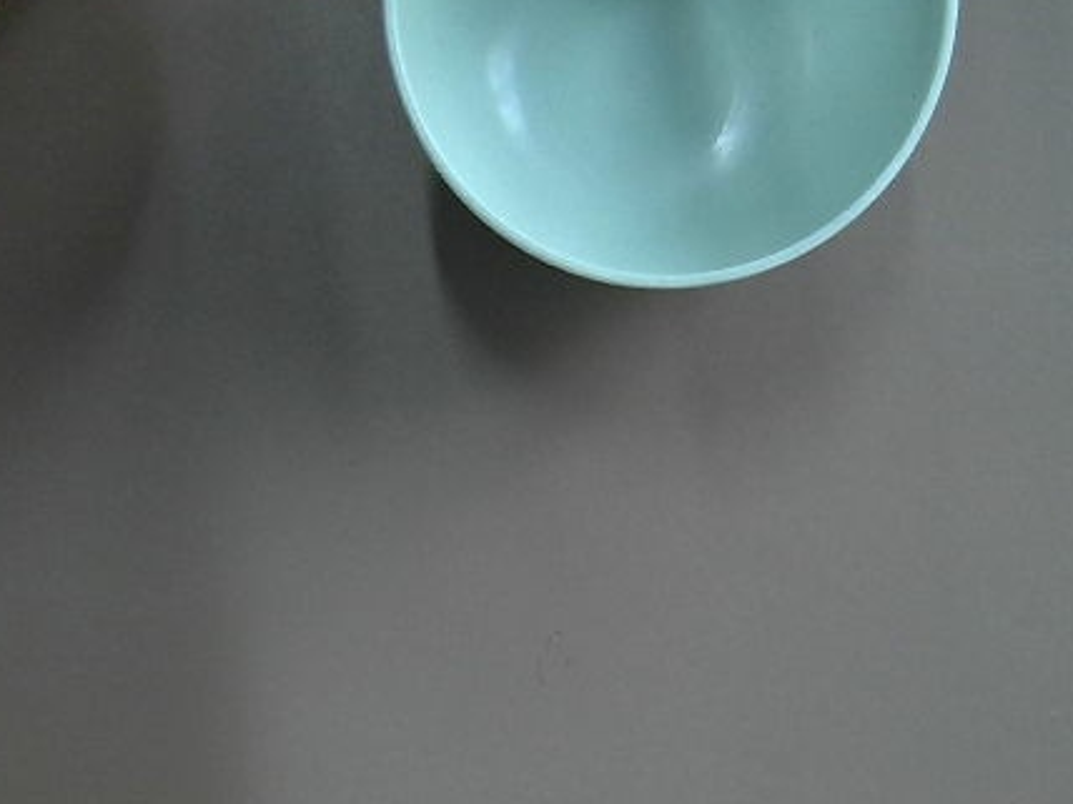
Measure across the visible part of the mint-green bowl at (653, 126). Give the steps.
Physical span ≈ 12.0 cm
Edges: (417, 128), (923, 128)
Apparent span = 923 − 417 = 506 px
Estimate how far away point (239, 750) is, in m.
0.342
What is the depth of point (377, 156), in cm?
33.1
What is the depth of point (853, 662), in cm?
34.3
